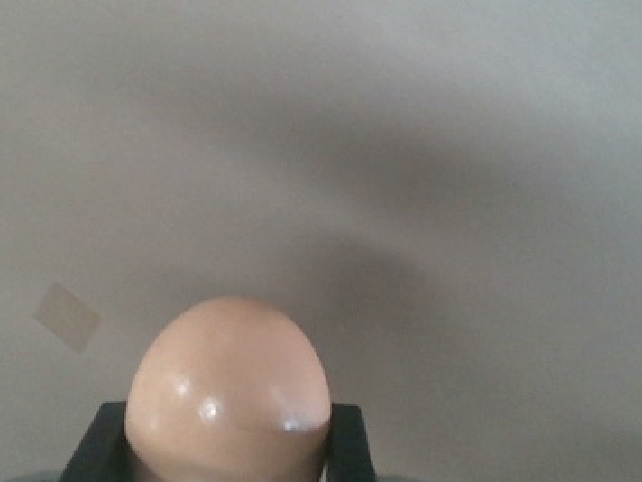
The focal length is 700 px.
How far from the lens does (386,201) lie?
0.943 ft

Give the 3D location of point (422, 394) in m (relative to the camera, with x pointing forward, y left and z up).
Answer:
(0.305, -0.043, -0.065)

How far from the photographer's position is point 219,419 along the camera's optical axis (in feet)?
0.45

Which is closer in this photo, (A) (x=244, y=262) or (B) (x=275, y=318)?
(B) (x=275, y=318)

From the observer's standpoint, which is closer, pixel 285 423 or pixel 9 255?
pixel 285 423

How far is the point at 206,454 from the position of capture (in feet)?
0.45

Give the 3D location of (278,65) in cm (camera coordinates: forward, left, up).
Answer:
(28.1, 1.7, 7.2)

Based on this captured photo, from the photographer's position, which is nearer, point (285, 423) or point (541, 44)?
point (285, 423)

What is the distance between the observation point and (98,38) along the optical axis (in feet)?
0.95

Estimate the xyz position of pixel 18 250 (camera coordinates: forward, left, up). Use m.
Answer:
(0.322, 0.143, -0.004)

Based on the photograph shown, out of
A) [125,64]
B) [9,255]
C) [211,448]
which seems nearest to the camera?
[211,448]

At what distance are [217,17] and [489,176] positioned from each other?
0.13 m

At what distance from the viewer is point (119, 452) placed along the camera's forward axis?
14.5cm

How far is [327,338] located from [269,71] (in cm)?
11.6

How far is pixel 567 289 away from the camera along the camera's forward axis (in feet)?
0.93

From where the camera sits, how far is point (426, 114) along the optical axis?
10.87 inches

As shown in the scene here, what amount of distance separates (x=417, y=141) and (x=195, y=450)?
175 millimetres

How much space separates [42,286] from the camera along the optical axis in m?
0.32

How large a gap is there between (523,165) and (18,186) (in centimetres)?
22.2

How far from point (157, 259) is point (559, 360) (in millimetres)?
175

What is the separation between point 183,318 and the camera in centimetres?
15.5

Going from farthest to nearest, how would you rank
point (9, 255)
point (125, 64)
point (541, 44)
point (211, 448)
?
point (9, 255), point (125, 64), point (541, 44), point (211, 448)

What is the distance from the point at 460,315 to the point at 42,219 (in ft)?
0.63
